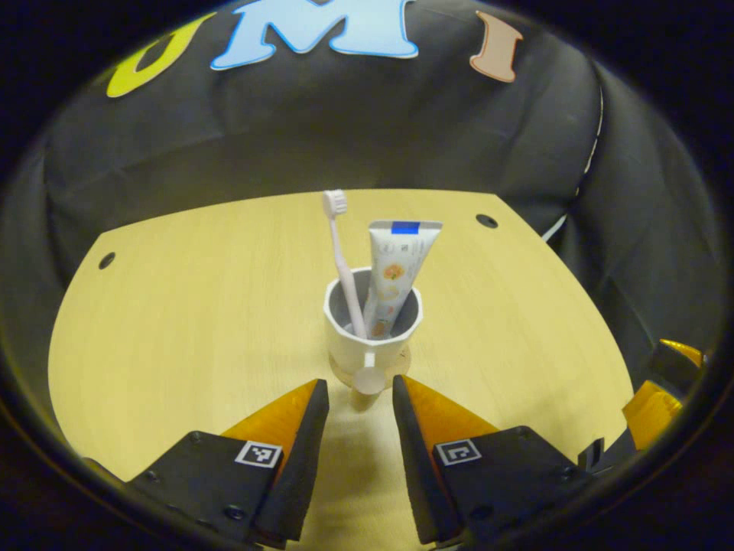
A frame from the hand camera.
Seen from the camera, the desktop seen at 191,321 lies at a depth of 26.8 cm.
The coaster seen at 406,360 has a depth from the camera of 27.0 cm.
From the viewpoint of this photo, the point at 323,395 is 12.4 cm away.
The distance from the camera to the point at 401,154 minus the distance to the point at 266,109 comes out to 14.3 cm.
From the point at 196,413 to the point at 323,395 it is 20.6 cm.
From the lens, the point at 310,305 is about 31.0 cm away.
From the lens, the point at 497,275 is about 38.4 cm away.
